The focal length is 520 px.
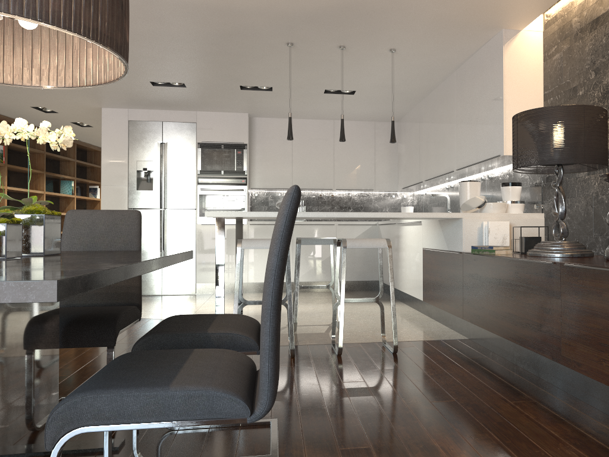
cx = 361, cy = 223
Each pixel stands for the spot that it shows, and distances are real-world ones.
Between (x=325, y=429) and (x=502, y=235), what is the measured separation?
2.38m

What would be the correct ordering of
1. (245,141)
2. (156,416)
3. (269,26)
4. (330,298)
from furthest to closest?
(245,141) > (330,298) > (269,26) > (156,416)

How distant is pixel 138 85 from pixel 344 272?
12.6ft

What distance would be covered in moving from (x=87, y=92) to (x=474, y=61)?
450cm

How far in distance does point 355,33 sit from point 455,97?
146cm

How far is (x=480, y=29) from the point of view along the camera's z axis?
168 inches

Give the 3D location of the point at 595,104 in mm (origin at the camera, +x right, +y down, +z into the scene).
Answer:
(1613, -820, 3611)

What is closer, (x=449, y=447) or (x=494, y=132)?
(x=449, y=447)

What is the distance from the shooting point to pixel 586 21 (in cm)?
372

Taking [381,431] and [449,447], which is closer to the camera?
[449,447]

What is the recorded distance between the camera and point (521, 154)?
3.37 m

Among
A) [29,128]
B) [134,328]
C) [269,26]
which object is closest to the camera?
[29,128]

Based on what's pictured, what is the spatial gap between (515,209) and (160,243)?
485 centimetres

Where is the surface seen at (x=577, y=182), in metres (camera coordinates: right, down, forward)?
(1.58, -0.29, 3.82)

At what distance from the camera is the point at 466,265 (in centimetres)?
409

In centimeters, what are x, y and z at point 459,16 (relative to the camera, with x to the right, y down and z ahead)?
(75, -159, 401)

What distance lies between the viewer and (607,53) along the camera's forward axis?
3481 millimetres

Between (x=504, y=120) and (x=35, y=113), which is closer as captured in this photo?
(x=504, y=120)

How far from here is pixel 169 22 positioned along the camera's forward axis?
4135mm

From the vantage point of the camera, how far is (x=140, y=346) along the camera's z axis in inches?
72.9

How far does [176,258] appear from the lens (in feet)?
6.83

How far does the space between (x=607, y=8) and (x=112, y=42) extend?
124 inches

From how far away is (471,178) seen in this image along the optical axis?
5798mm
